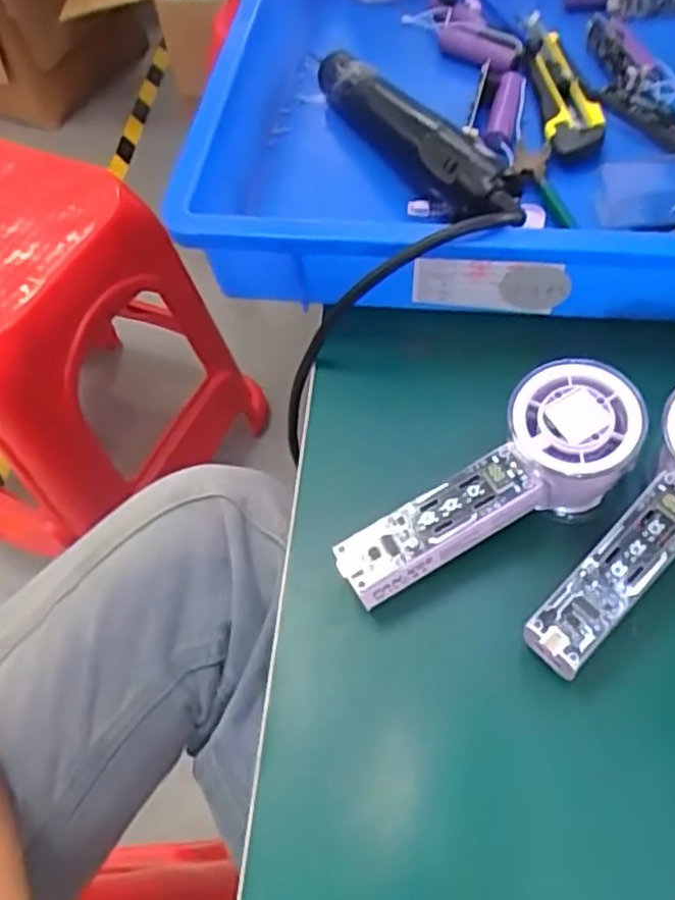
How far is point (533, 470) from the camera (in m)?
0.317
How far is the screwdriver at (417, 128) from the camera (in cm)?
46.8
